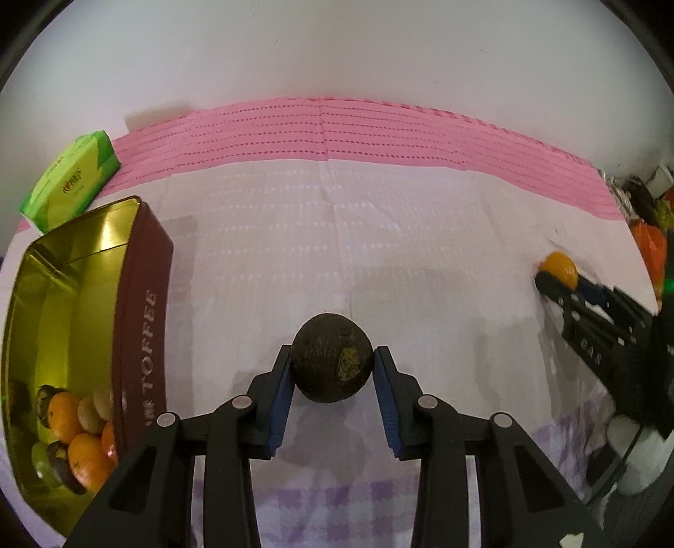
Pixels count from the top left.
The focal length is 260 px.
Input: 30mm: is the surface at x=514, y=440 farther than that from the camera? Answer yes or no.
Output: yes
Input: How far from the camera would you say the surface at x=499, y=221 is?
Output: around 195mm
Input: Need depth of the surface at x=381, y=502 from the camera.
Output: around 102mm
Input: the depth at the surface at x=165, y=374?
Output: around 126mm
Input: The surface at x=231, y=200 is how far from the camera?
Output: around 187mm
